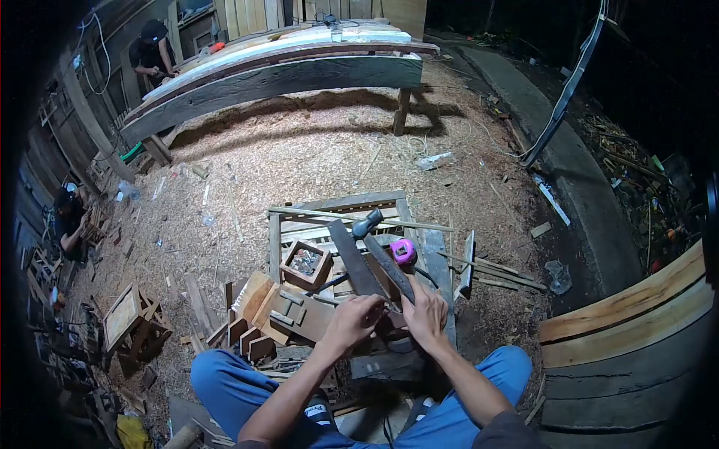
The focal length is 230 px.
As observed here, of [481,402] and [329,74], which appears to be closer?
[481,402]

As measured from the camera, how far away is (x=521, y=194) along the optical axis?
1218 mm

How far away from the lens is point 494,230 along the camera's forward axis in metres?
1.08

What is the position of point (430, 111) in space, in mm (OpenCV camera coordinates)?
(471, -911, 1548)

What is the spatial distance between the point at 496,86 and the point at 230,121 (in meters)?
2.91

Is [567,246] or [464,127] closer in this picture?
[567,246]

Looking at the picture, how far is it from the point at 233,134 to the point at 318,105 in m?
0.61

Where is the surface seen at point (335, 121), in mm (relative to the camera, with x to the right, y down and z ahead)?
(-206, -691, 1330)

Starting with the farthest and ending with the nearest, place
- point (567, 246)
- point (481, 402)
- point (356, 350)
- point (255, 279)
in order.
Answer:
point (567, 246) → point (255, 279) → point (356, 350) → point (481, 402)

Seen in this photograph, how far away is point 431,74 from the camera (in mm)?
1995

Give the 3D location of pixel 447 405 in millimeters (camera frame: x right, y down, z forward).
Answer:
(174, 385, 380)

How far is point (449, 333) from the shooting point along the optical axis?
31.28 inches

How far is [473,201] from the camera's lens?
1167 millimetres

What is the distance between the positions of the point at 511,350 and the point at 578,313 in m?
0.59

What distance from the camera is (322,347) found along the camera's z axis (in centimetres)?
36.3

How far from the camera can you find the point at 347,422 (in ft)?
1.70

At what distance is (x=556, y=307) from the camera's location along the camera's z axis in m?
0.90

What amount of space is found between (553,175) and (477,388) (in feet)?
5.99

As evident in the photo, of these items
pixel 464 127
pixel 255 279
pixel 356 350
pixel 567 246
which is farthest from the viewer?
pixel 464 127

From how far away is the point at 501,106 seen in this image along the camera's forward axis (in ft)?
6.71

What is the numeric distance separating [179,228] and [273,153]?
0.73 metres

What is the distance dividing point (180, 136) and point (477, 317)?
2.33m
